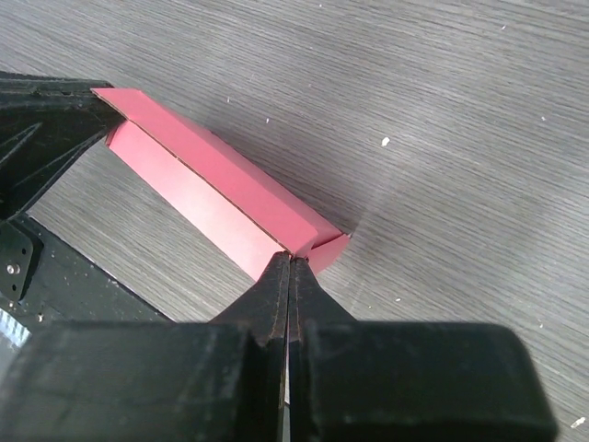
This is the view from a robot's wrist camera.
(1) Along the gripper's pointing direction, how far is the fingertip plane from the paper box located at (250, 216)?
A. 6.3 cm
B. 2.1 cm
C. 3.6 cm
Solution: B
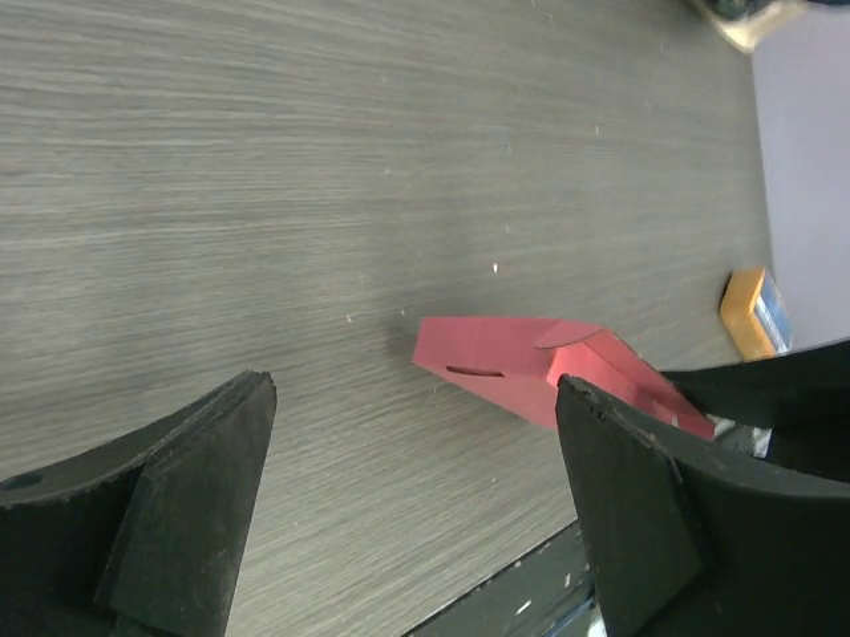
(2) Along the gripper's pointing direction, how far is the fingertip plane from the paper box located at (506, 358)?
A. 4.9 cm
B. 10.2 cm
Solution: A
